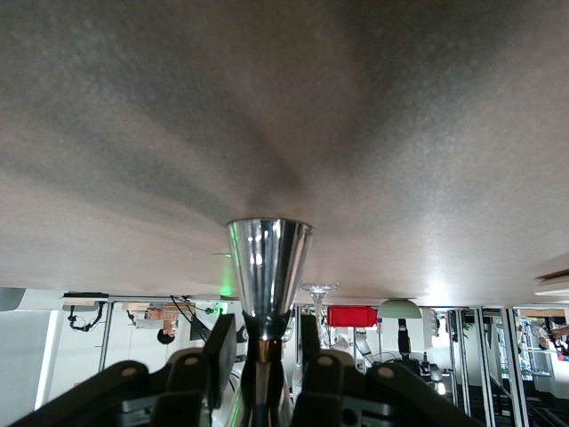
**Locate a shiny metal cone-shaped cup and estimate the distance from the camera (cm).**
(267, 262), 14.0 centimeters

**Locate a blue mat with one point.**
not found

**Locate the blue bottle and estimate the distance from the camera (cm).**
no blue bottle in this image

